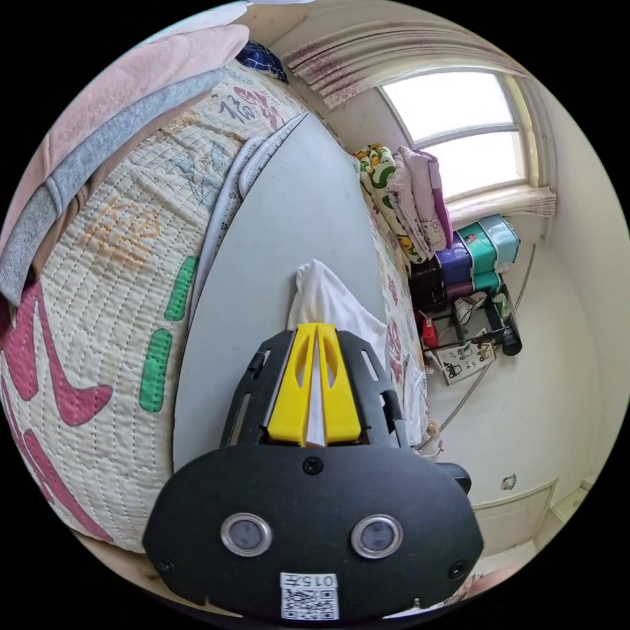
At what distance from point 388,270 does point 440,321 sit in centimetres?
192.7

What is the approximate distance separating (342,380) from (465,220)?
2391 mm

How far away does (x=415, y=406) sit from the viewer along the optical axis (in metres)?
0.70

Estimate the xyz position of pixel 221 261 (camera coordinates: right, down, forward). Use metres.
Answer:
(-0.083, -0.052, 0.144)

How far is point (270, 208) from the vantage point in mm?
211

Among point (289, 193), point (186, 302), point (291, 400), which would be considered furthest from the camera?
point (289, 193)

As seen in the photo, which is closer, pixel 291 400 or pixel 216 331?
pixel 291 400

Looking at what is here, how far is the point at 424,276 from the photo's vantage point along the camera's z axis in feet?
5.54

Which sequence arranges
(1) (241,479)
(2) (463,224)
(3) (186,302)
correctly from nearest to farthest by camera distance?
(1) (241,479)
(3) (186,302)
(2) (463,224)

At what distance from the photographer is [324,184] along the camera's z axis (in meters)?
0.40

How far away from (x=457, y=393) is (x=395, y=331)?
6.330 ft

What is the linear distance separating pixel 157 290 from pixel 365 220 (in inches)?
28.47

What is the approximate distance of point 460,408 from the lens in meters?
1.62

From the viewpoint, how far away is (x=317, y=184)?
0.36 m

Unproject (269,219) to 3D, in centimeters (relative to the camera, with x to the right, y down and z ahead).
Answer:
(-5.9, -12.6, 20.5)

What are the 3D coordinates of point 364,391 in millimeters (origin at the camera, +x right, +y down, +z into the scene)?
(21, 31, 76)

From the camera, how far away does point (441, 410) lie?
174.9 cm

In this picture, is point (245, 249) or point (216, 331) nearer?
point (216, 331)

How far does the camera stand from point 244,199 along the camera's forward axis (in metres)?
0.18

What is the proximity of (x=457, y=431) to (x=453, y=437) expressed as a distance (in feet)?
0.27

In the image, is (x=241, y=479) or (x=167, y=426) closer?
(x=241, y=479)

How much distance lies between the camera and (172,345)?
0.368 feet

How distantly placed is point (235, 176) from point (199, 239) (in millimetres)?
125
